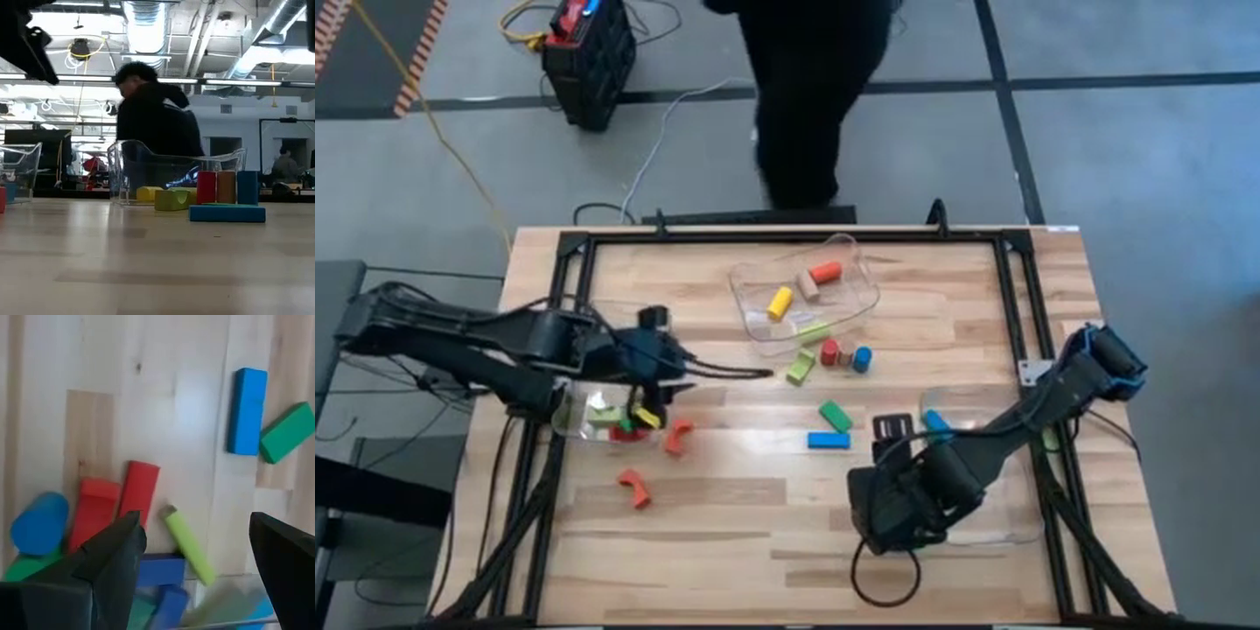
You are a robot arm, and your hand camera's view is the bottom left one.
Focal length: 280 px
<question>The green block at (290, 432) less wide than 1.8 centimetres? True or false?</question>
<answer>false</answer>
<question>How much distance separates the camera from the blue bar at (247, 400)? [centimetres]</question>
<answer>approximately 24.6 centimetres</answer>
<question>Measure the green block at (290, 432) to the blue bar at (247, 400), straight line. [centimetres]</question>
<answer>approximately 5.3 centimetres</answer>
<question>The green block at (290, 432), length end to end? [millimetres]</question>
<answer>approximately 63 millimetres</answer>
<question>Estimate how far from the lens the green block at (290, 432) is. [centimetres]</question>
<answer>approximately 26.1 centimetres</answer>
